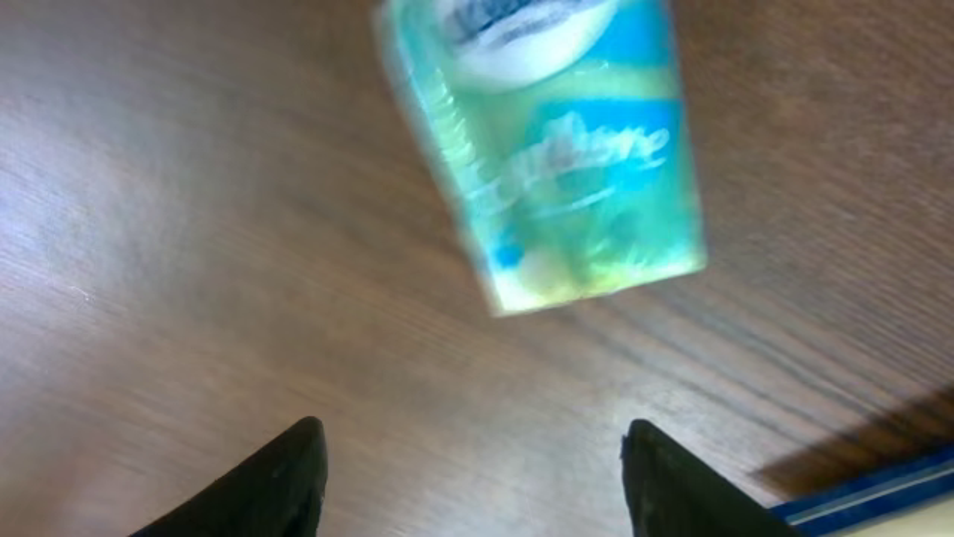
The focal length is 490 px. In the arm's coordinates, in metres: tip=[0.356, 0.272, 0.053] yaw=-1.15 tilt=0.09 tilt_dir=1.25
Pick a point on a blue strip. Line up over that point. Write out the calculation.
Blue strip: pixel (895, 485)
Spot straight below the gripper: (485, 308)
Error right in the picture ≈ 0.138 m
Error up in the picture ≈ -0.057 m
Picture right, in the arm's axes = (cos(yaw), sin(yaw)) = (cos(-1.15), sin(-1.15)) = (0.408, -0.913)
Picture up, in the arm's axes = (-sin(yaw), cos(yaw)) = (0.913, 0.408)
Move = error right × picture right + error up × picture up = 0.138 × (0.408, -0.913) + (-0.057) × (0.913, 0.408) = (0.004, -0.149) m
Target = tip + move = (0.356, 0.272) + (0.004, -0.149) = (0.360, 0.123) m
Distance to move = √(0.004² + (-0.149)²) = 0.149 m
Already lined up (within 0.02 m)? 0.149 ≥ 0.02, so no
